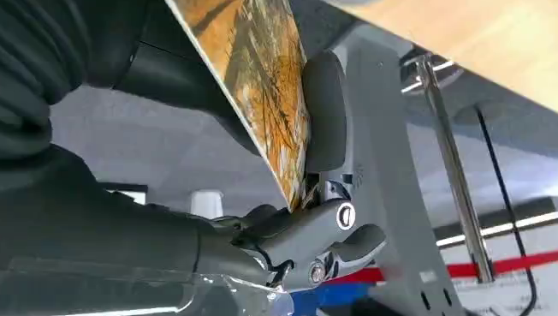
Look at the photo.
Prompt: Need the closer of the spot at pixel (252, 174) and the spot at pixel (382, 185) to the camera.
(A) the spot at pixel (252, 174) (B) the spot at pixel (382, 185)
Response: B

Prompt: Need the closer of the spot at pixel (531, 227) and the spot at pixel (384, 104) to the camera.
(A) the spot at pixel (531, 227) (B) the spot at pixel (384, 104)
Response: B

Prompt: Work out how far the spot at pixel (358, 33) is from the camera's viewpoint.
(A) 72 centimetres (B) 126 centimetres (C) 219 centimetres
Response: B

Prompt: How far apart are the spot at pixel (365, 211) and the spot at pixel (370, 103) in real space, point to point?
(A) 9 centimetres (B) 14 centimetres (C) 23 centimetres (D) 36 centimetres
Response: D

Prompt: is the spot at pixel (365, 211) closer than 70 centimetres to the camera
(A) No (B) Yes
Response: A

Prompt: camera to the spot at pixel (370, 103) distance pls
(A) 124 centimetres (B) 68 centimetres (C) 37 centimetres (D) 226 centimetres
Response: A

